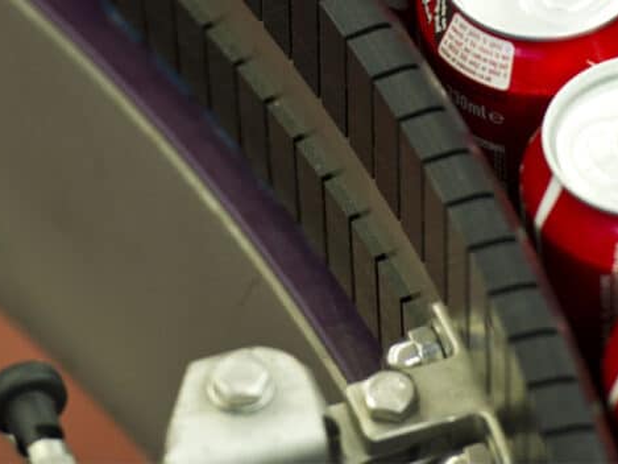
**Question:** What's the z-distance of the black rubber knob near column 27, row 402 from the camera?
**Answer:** 83.8 centimeters

